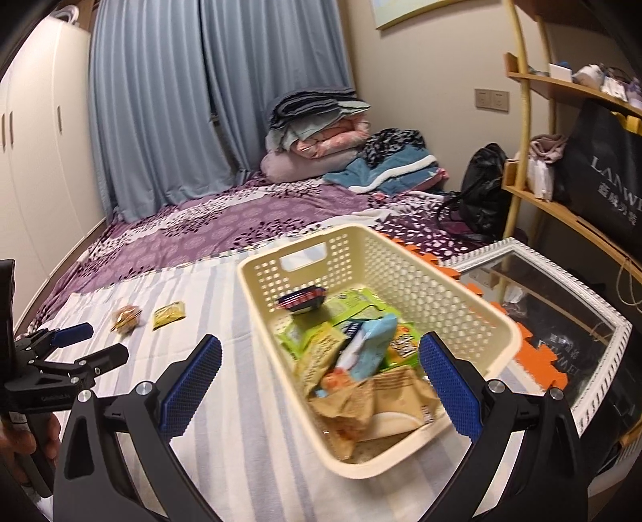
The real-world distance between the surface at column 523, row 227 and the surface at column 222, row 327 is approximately 102 cm.
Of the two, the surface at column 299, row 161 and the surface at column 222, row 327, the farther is the surface at column 299, row 161.
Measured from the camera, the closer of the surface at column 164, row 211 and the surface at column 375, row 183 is the surface at column 375, row 183.
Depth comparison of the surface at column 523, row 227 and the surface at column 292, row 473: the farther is the surface at column 523, row 227.
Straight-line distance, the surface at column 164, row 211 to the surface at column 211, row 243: 81 cm.
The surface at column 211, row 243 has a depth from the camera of 85 cm.
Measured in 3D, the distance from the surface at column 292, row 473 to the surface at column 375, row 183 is 113 cm.
